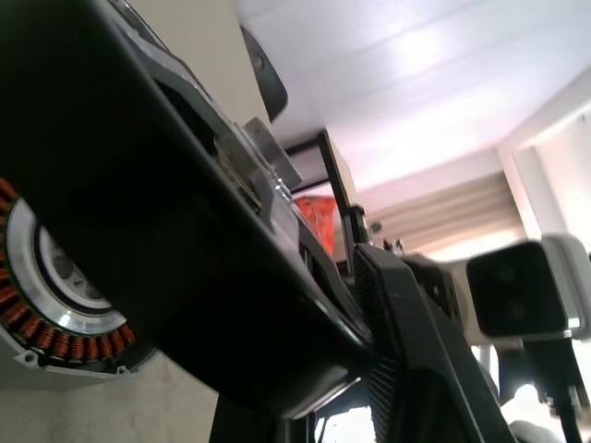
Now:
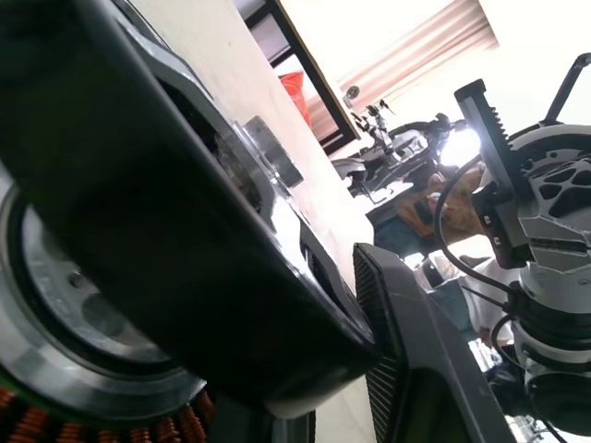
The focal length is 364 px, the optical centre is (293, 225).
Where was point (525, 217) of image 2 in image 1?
hidden
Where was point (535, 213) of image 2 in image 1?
hidden
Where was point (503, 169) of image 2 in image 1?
hidden
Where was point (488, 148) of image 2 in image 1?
hidden
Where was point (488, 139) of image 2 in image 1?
hidden
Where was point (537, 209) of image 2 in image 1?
hidden
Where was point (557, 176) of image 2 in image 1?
hidden
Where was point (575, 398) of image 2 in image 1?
out of view
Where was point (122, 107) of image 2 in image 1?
on the gripper
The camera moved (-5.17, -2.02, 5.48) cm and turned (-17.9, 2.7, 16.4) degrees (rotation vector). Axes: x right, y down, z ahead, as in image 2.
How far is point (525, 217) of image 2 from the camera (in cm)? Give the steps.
In image 1: hidden, so can't triangulate
Depth ≈ 14.3 cm
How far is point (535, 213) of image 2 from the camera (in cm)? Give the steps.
In image 1: hidden, so can't triangulate
Depth ≈ 14.0 cm
